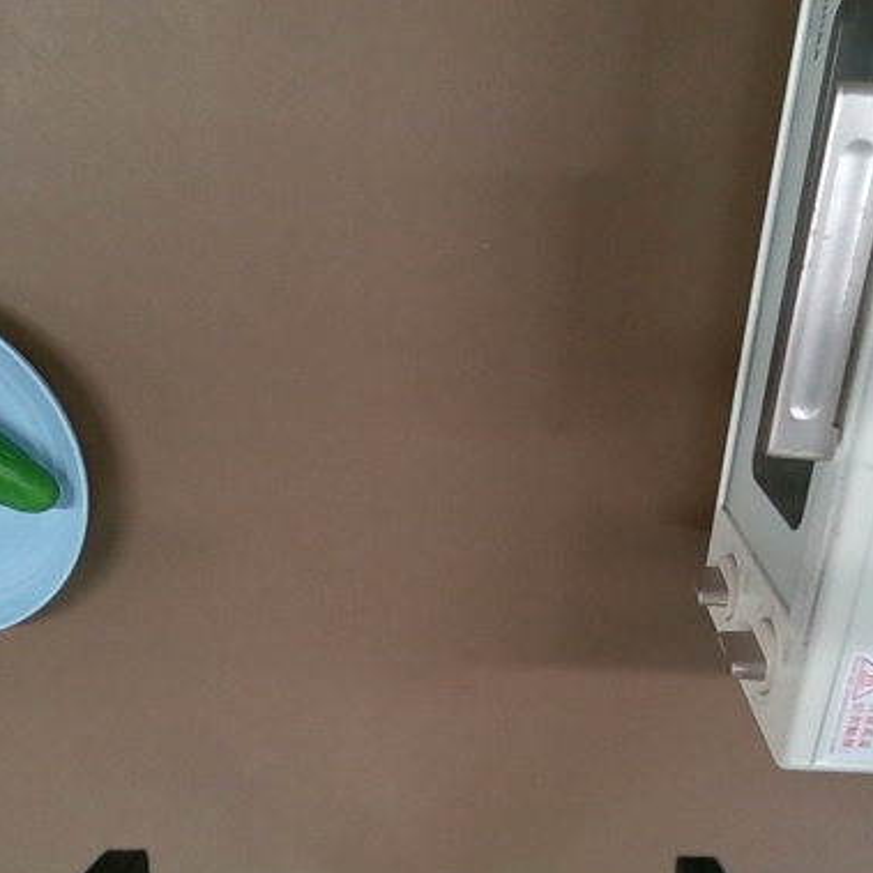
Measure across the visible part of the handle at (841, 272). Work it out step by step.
Physical span ≈ 2.3 cm
Edges: (803, 263), (863, 277)
Apparent span = √((863 - 803)² + (277 - 263)²) = 62 px
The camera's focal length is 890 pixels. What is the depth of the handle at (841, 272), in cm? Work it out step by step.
Distance from the camera = focal length × physical span / apparent span = 890 × 2.3 / 62 = 33.0 cm
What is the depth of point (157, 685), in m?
0.62
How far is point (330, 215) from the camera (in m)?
0.49
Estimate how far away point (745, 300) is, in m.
0.51
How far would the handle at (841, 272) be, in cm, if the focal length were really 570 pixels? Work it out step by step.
Distance from the camera = focal length × physical span / apparent span = 570 × 2.3 / 62 = 21.1 cm
